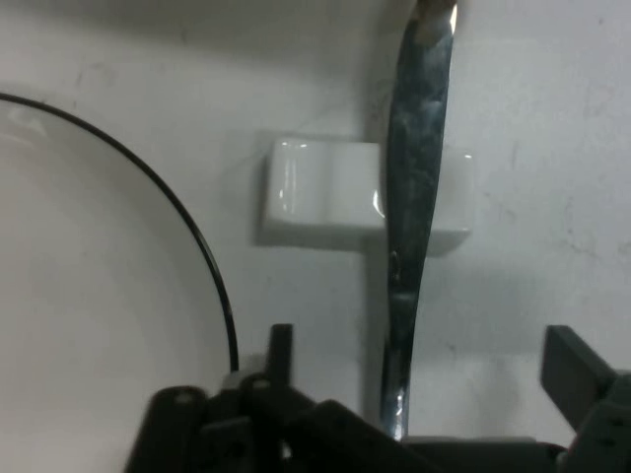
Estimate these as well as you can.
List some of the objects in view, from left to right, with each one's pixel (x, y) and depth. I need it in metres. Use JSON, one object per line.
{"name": "white plate", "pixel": [110, 299], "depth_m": 0.205}
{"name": "silver metal knife", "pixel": [414, 143], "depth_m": 0.199}

